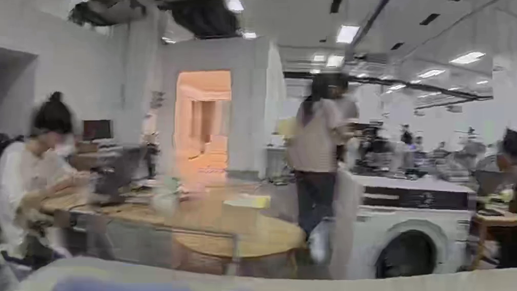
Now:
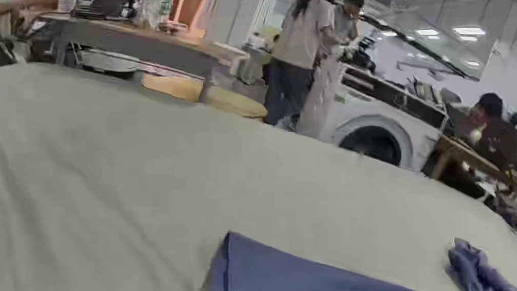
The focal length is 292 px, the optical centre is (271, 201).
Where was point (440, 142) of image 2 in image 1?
[474, 220]
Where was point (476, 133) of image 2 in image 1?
[507, 191]
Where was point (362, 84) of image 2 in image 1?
[383, 198]
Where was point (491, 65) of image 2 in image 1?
[498, 82]
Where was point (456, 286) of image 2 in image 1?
out of view
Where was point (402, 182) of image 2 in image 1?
out of view
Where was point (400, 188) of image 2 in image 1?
out of view
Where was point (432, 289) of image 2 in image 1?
out of view
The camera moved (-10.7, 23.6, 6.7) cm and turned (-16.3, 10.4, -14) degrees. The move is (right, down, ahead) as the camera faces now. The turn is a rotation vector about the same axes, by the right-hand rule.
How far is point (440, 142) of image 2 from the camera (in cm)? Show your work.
In image 1: (474, 220)
Lens distortion: too large to triangulate
Estimated depth: about 132.2 cm
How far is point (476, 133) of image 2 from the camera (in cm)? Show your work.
In image 1: (507, 191)
Lens distortion: too large to triangulate
Estimated depth: about 135.8 cm
